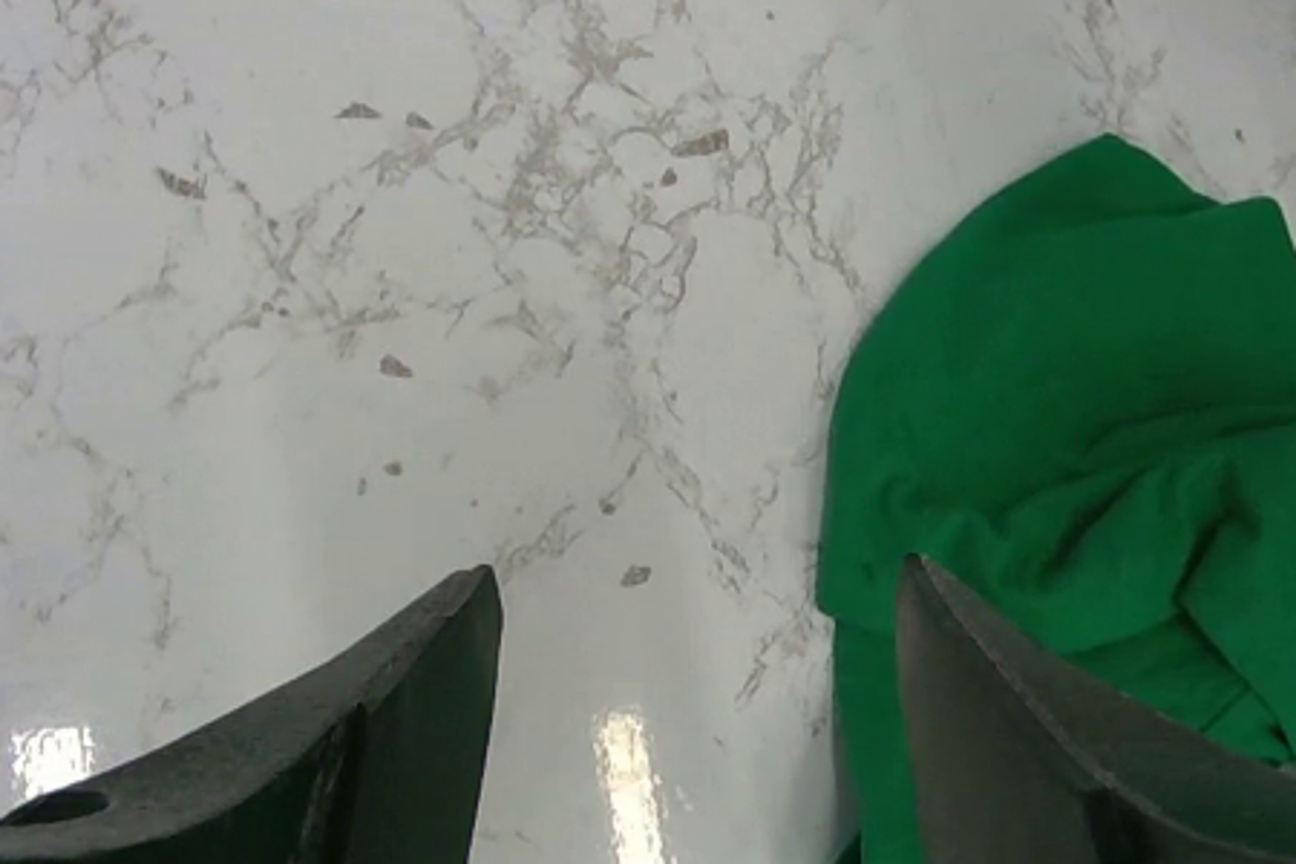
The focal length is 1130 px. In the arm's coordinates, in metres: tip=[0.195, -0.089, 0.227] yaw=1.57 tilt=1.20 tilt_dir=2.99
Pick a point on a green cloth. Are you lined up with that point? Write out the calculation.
Green cloth: pixel (1087, 413)
Going straight down, the gripper lands at: (450, 712)
Gap right in the picture: about 0.240 m
Gap up in the picture: about 0.119 m
Picture right, in the arm's axes = (cos(yaw), sin(yaw)) = (cos(1.57), sin(1.57)) = (0.001, 1.000)
Picture up, in the arm's axes = (-sin(yaw), cos(yaw)) = (-1.000, 0.001)
Move = gap right * picture right + gap up * picture up = 0.240 * (0.001, 1.000) + 0.119 * (-1.000, 0.001) = (-0.119, 0.240) m
New position = tip + move = (0.195, -0.089) + (-0.119, 0.240) = (0.076, 0.151) m
Distance to move = sqrt((-0.119)^2 + 0.240^2) = 0.268 m
Lined up (within 0.02 m)? 0.268 >= 0.02, so no
